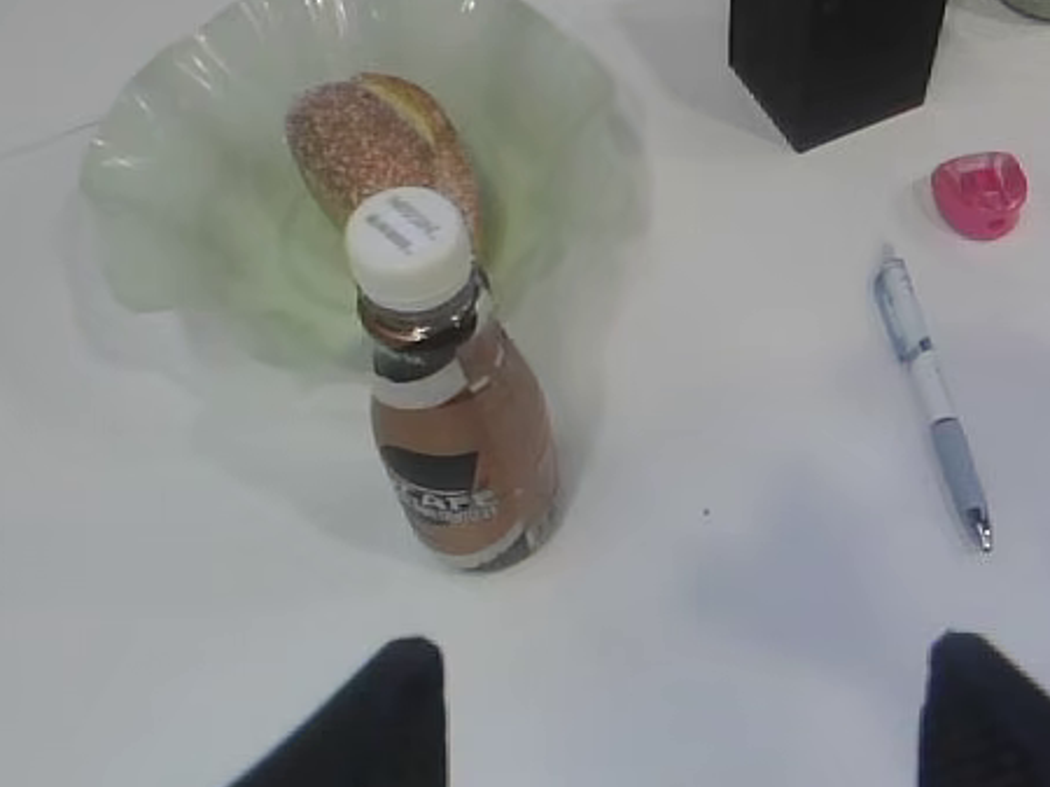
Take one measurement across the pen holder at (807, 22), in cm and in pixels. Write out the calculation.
True size ≈ 9.6 cm
Opposite edges: (731, 22), (941, 22)
Apparent size = 941 - 731 = 210 px
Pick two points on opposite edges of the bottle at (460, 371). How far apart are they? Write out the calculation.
True size ≈ 4.8 cm
Opposite edges: (371, 409), (517, 348)
Apparent size = √((517 - 371)² + (409 - 348)²) = 158 px
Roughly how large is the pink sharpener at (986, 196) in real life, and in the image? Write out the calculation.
True size ≈ 3.9 cm
Opposite edges: (934, 196), (1025, 196)
Apparent size = 1025 - 934 = 91 px
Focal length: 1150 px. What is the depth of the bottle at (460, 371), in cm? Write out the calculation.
Depth = focal length · true size / apparent size = 1150 · 4.8 / 158 = 34.9 cm
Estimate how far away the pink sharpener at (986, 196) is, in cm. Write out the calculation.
Depth = focal length · true size / apparent size = 1150 · 3.9 / 91 = 49.3 cm
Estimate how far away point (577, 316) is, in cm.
49.4
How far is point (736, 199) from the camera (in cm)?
52.9
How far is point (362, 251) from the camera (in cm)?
30.1
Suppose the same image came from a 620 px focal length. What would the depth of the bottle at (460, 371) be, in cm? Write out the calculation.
Depth = focal length · true size / apparent size = 620 · 4.8 / 158 = 18.8 cm
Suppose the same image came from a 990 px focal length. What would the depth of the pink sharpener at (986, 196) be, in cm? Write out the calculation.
Depth = focal length · true size / apparent size = 990 · 3.9 / 91 = 42.4 cm
